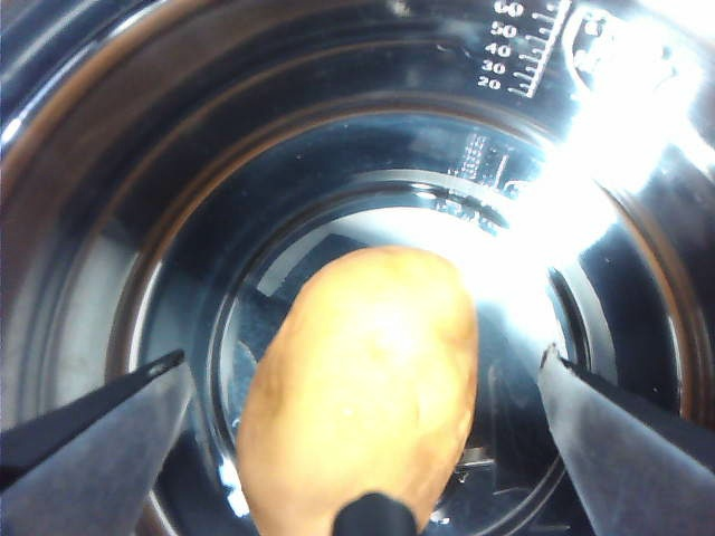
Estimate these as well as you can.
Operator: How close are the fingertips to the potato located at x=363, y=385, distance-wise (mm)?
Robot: My estimate: 23 mm.
